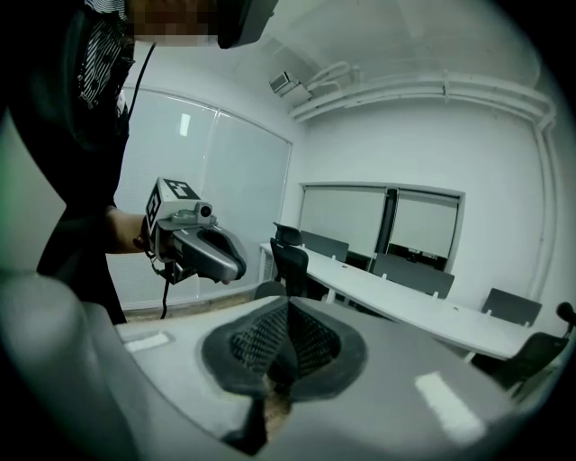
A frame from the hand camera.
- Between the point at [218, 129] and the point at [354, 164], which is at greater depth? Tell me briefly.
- The point at [354, 164] is further.
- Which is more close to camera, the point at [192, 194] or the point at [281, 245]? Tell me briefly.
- The point at [192, 194] is closest.
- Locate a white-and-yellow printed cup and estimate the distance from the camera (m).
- I'd need a view that shows the white-and-yellow printed cup, and this one doesn't.
